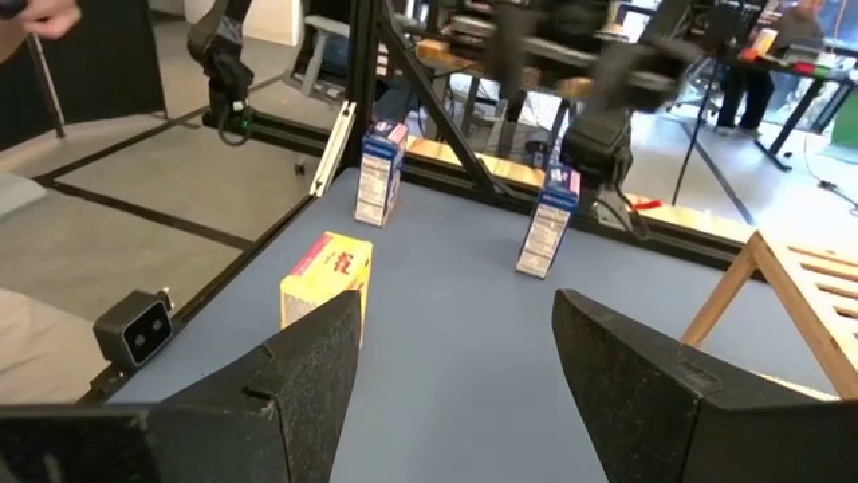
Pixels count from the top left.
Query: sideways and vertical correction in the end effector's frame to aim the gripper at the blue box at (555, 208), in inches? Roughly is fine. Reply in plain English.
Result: The sideways and vertical offset from the gripper's axis to the blue box at (555, 208) is 5 inches to the right and 3 inches down.
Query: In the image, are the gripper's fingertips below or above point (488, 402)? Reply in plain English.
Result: The gripper's fingertips appear above point (488, 402) in the image.
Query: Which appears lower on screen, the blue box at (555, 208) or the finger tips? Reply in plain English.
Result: In the photo, the finger tips appear lower than the blue box at (555, 208).
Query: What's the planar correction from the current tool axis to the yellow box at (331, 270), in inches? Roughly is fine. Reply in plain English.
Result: Shift 3 inches to the left and 3 inches down.
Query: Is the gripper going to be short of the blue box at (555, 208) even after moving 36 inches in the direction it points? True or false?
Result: false
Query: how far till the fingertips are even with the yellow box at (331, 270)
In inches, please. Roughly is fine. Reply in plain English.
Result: Estimated 7 inches.
